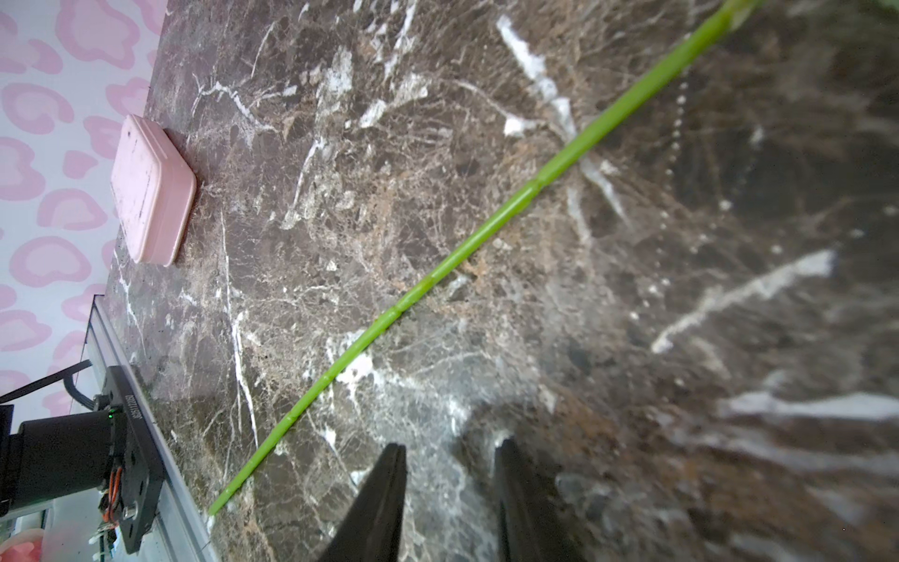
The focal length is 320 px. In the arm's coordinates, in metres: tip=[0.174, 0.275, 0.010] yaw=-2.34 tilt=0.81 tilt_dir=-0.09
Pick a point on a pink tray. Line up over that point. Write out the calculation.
Pink tray: pixel (154, 180)
Where the gripper would land: (470, 447)
Gap right in the picture ≈ -0.281 m
Gap up in the picture ≈ 0.148 m
Picture right, in the arm's axes = (cos(yaw), sin(yaw)) = (cos(-2.34), sin(-2.34)) = (-0.696, -0.718)
Picture up, in the arm's axes = (-sin(yaw), cos(yaw)) = (0.718, -0.696)
Move = gap right × picture right + gap up × picture up = -0.281 × (-0.696, -0.718) + 0.148 × (0.718, -0.696) = (0.302, 0.099) m
Goal = tip + move = (0.174, 0.275) + (0.302, 0.099) = (0.476, 0.374) m
Length of the move = √(0.302² + 0.099²) = 0.318 m
Lined up to begin with (within 0.02 m)? 0.318 ≥ 0.02, so no
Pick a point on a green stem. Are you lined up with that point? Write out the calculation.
Green stem: pixel (557, 168)
Where the gripper would land: (470, 447)
Gap right in the picture ≈ 0.032 m
Gap up in the picture ≈ 0.083 m
Picture right, in the arm's axes = (cos(yaw), sin(yaw)) = (cos(-2.34), sin(-2.34)) = (-0.696, -0.718)
Picture up, in the arm's axes = (-sin(yaw), cos(yaw)) = (0.718, -0.696)
Move = gap right × picture right + gap up × picture up = 0.032 × (-0.696, -0.718) + 0.083 × (0.718, -0.696) = (0.037, -0.081) m
Goal = tip + move = (0.174, 0.275) + (0.037, -0.081) = (0.211, 0.194) m
Length of the move = √(0.037² + (-0.081)²) = 0.089 m
Lined up (within 0.02 m)? 0.089 ≥ 0.02, so no
